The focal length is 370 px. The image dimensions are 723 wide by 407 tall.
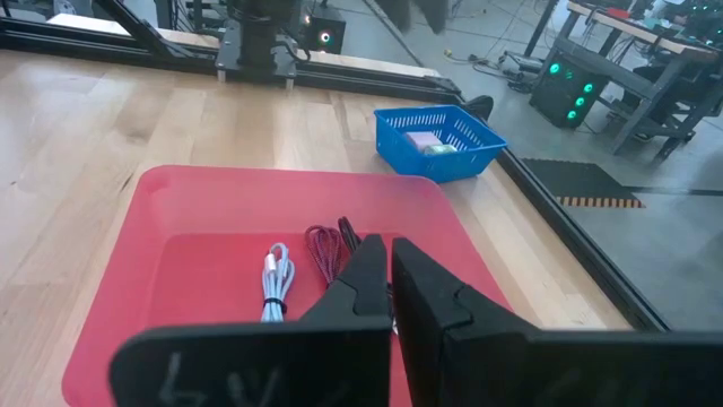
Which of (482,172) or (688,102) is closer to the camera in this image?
(482,172)

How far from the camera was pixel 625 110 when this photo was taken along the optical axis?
10.222 feet

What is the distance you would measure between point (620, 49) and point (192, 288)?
4.138 m

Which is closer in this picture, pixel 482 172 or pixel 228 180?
pixel 228 180

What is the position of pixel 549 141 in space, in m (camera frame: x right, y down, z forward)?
(1.525, -0.484, 2.967)

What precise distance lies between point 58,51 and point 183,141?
28.8 cm

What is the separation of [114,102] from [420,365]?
1.766 feet

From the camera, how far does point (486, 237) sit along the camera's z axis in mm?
417

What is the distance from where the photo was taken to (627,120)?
120.25 inches

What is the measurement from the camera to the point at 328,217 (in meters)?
0.357

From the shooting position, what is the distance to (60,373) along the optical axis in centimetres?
22.2

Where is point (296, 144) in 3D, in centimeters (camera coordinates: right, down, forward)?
(-8.6, -7.5, 48.3)

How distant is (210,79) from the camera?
1.882 ft

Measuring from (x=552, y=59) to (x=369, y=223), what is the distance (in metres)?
3.710

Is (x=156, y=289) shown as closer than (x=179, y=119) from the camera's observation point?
Yes

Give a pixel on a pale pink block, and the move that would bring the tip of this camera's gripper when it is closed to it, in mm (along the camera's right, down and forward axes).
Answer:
(427, 143), offset (80, -99, 395)

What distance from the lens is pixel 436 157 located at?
442 millimetres

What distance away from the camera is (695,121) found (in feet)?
10.084
